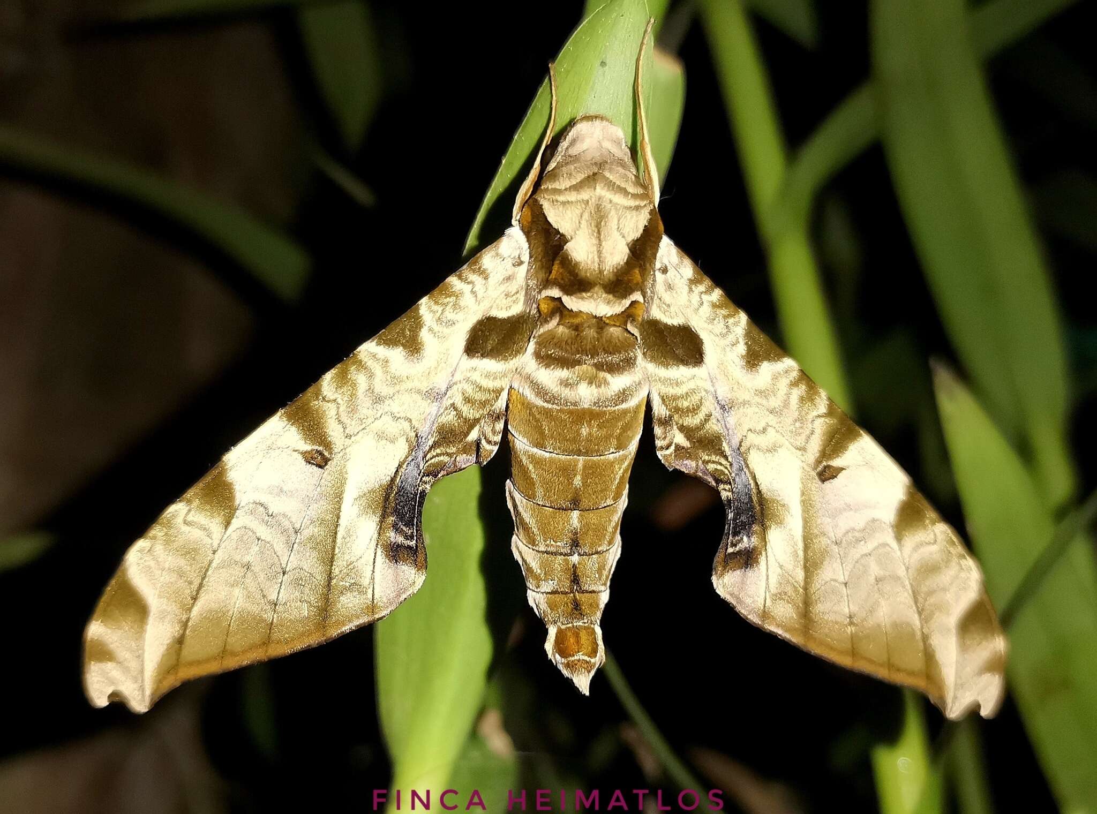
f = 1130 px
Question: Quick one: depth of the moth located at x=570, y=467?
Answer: 4.4in

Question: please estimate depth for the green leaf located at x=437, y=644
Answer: 4.1in

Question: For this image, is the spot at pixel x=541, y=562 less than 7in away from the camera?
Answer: yes

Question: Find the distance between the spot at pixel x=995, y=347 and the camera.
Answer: 4.8in

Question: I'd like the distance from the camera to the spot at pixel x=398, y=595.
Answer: 4.1in

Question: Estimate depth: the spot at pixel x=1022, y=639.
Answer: 4.2in

